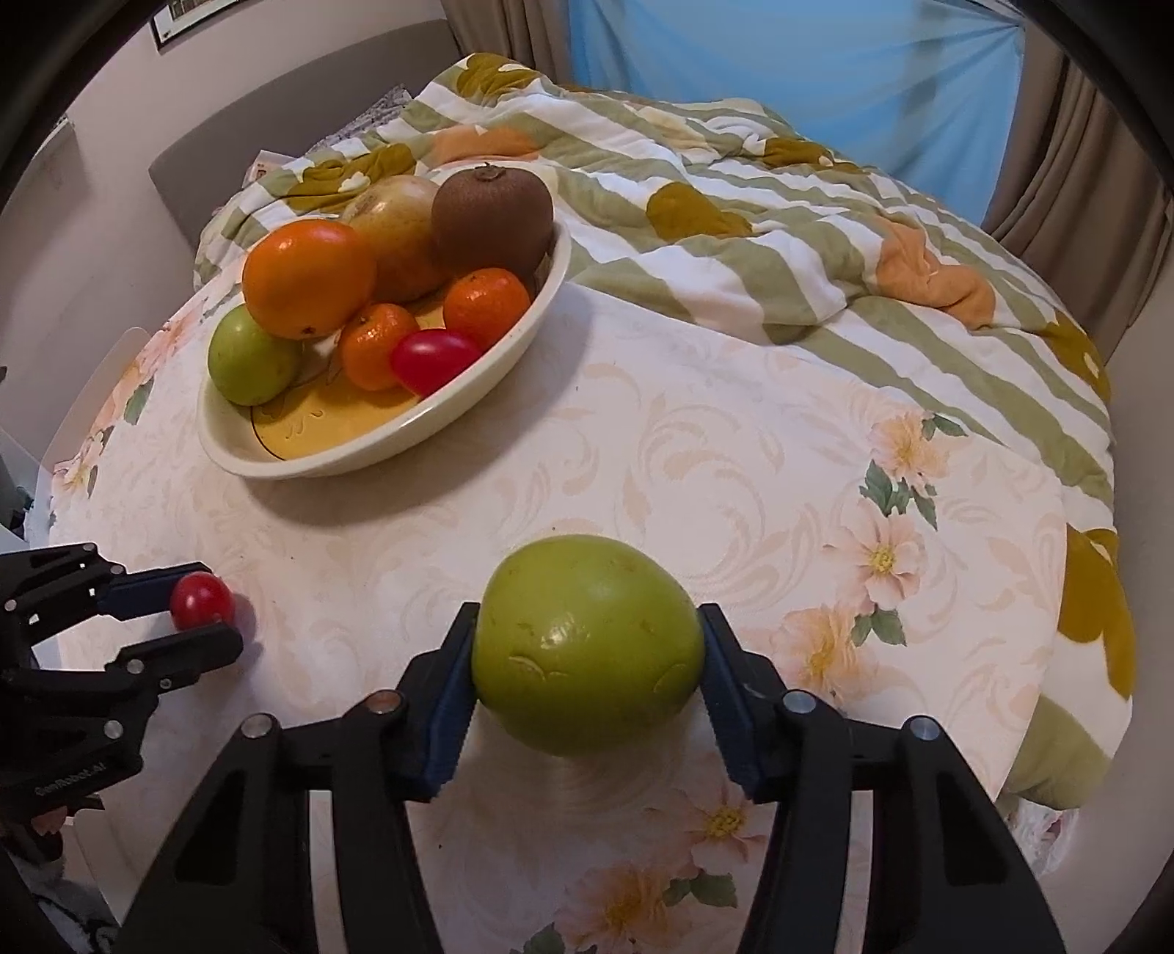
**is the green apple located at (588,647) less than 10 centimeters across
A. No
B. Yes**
B. Yes

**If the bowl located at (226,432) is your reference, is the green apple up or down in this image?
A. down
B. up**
A. down

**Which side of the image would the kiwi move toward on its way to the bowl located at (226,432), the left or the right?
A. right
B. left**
B. left

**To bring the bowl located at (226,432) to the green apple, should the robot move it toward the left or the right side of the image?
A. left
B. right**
B. right

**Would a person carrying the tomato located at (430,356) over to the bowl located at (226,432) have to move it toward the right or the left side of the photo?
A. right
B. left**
B. left

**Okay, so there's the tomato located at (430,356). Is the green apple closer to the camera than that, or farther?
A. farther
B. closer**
B. closer

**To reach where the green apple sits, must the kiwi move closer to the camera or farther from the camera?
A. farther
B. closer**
B. closer

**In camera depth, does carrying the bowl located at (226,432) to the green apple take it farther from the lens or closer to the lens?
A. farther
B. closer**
B. closer

